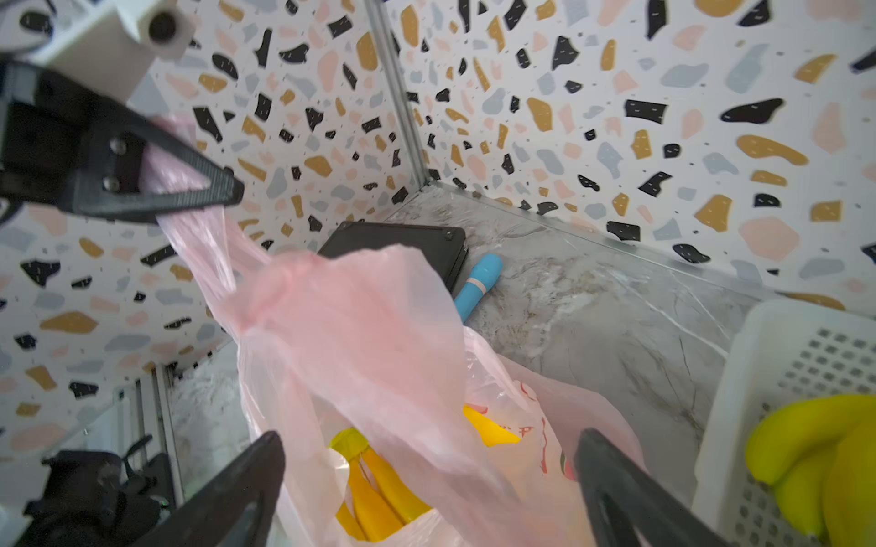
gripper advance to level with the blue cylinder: 0.385 meters
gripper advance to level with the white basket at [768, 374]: 0.179 meters
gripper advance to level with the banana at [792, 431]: 0.125 meters
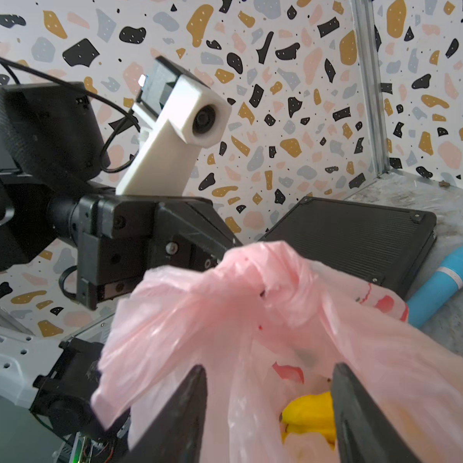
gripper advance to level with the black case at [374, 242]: 0.323 meters
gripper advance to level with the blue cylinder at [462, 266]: 0.251 meters
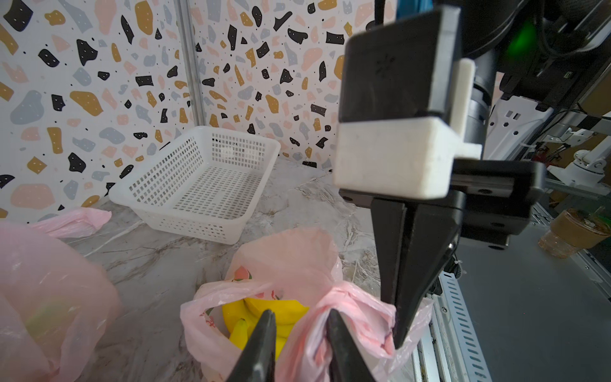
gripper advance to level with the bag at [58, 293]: 0.105 meters
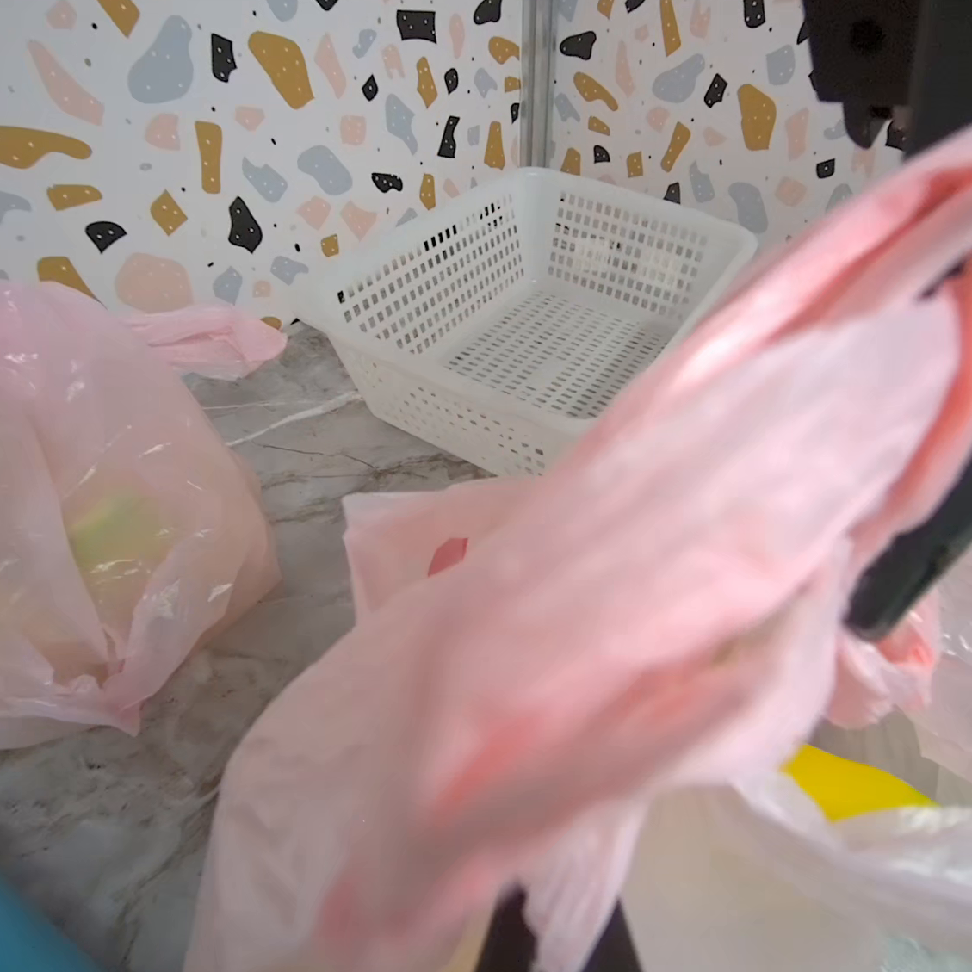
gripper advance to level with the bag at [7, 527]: 0.134 meters
